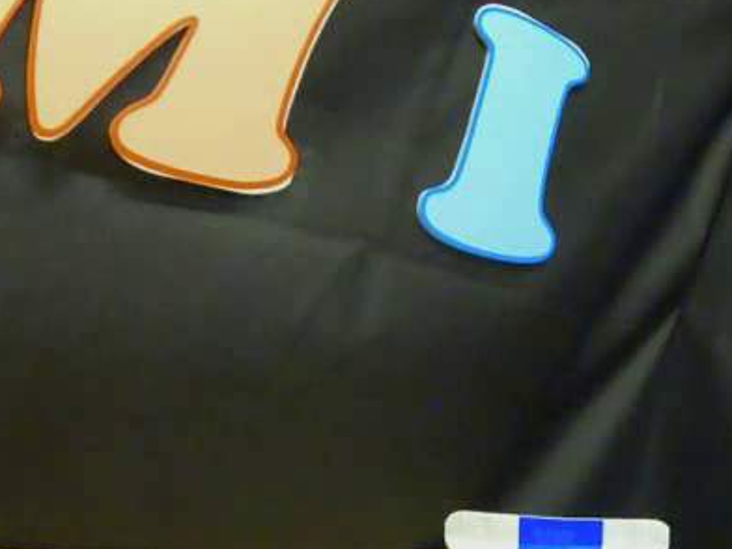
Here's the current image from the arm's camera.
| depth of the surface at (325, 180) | 51 centimeters |
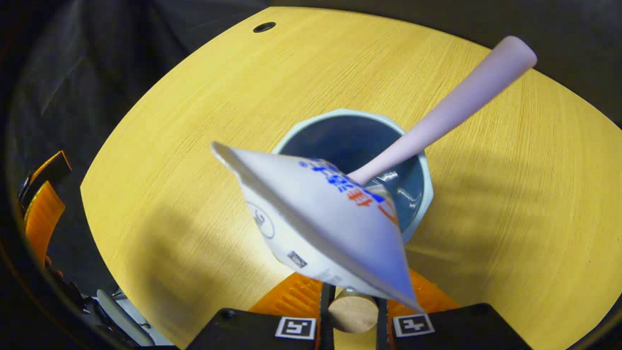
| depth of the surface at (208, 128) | 30 centimeters |
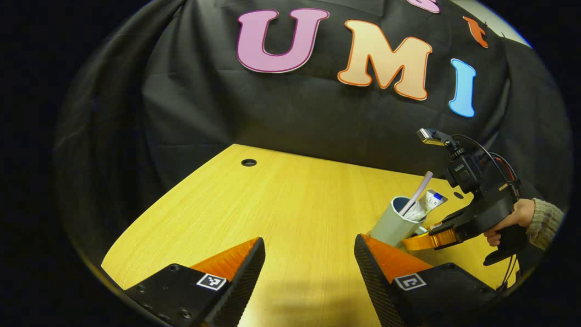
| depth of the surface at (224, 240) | 30 centimeters |
